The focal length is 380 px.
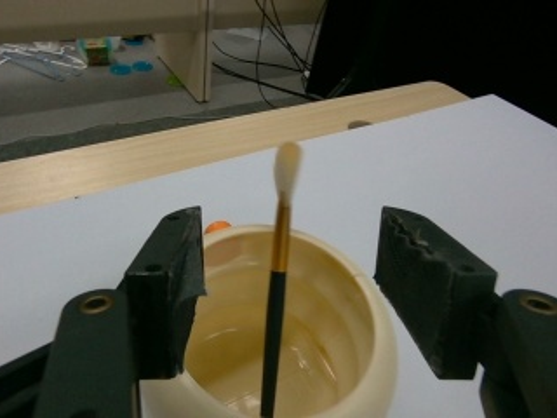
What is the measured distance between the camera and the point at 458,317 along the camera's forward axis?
0.247ft

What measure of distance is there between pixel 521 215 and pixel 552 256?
0.052 metres

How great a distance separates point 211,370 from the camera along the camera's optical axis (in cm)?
21.4

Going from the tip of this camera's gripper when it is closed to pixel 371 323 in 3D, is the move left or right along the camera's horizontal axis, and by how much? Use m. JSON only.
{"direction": "right", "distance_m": 0.032}

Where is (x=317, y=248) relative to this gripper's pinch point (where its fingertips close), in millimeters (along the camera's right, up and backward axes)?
(13, -10, -60)

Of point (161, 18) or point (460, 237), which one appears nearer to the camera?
point (460, 237)

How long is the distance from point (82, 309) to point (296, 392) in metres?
0.176

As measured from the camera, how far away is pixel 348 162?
0.400 metres

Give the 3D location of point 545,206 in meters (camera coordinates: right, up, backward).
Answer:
(0.275, 0.003, -0.400)

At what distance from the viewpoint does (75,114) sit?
4.951 ft

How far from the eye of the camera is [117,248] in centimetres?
26.9

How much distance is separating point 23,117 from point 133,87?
48.4 centimetres

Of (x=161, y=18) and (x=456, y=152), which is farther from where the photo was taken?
(x=161, y=18)

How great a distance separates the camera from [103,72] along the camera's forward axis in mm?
1786

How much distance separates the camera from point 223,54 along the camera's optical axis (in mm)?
2085

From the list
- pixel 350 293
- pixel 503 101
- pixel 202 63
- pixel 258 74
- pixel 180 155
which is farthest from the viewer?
pixel 258 74

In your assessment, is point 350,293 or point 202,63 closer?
point 350,293

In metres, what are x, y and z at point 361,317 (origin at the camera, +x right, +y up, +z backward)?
(0.035, -0.046, -0.163)

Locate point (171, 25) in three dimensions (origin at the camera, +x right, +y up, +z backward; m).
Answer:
(-0.417, 0.714, -1.445)

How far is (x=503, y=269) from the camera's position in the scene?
324 millimetres

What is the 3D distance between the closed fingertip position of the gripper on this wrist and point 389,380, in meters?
0.071

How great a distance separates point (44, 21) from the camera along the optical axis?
47.28 inches

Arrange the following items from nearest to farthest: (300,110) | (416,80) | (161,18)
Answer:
(300,110) → (416,80) → (161,18)

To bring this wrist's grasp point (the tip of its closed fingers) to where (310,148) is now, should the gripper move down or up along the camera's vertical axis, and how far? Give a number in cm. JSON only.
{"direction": "up", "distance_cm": 7.2}

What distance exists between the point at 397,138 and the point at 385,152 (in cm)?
4.1

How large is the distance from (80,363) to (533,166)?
522mm

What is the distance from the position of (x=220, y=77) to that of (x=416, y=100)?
1531 mm
